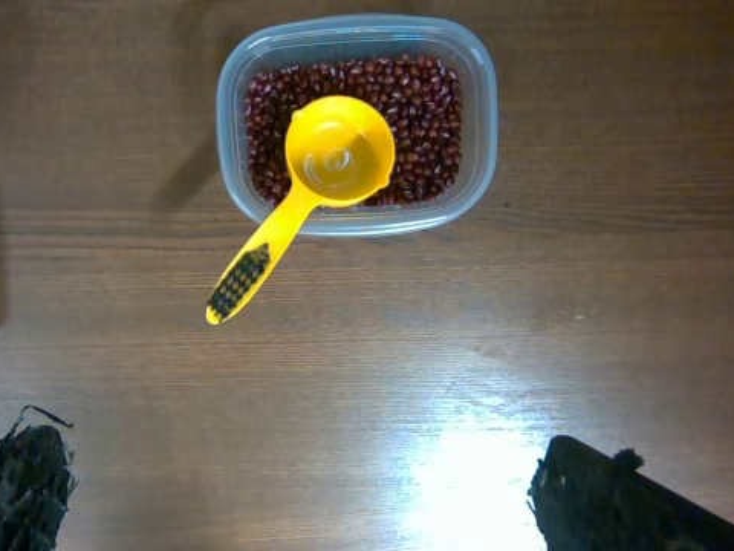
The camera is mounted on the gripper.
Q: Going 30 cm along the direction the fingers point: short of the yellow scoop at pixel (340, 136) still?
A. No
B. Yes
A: A
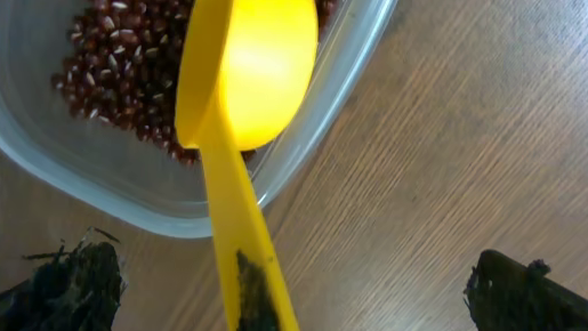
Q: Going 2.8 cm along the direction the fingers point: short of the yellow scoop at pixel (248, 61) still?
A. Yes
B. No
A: B
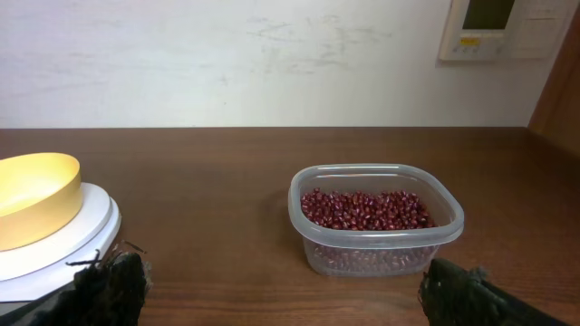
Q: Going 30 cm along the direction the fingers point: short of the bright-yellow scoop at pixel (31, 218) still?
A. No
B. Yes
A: A
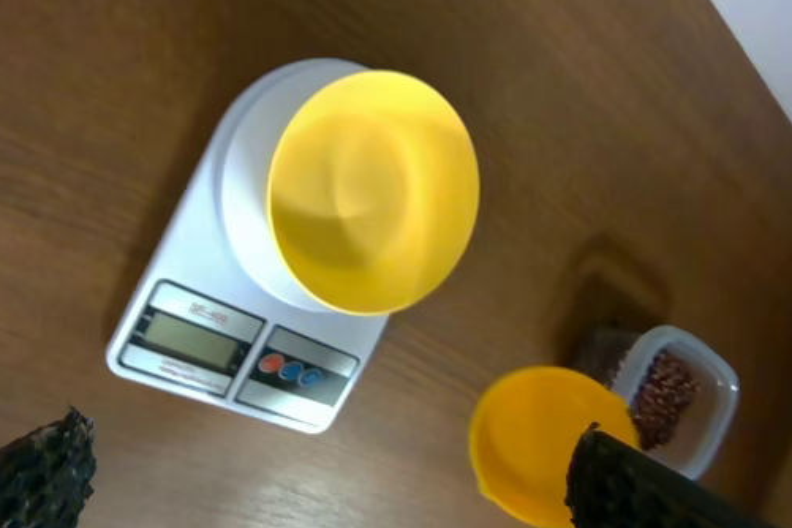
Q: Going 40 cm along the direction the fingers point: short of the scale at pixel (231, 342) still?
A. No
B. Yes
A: A
